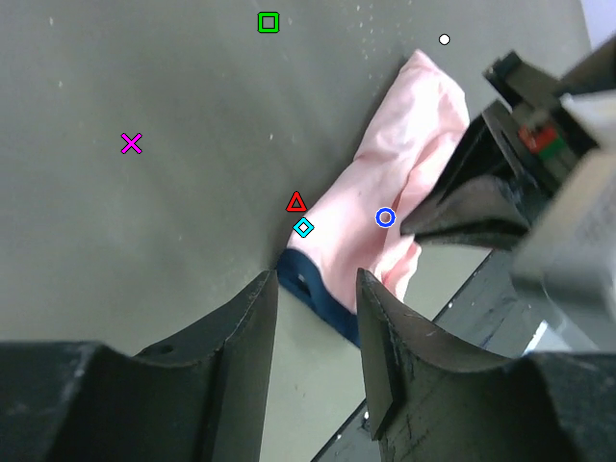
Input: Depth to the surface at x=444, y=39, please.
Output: 13.2 inches
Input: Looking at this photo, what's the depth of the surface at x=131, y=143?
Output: 7.3 inches
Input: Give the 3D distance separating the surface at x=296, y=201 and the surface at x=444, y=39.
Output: 8.7 inches
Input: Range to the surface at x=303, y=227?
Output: 8.8 inches
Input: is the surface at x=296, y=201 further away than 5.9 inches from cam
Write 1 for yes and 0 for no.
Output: 1
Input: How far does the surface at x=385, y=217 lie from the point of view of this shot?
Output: 10.1 inches
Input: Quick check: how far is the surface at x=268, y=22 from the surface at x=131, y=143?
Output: 4.6 inches
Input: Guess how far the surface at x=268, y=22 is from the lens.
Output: 9.1 inches
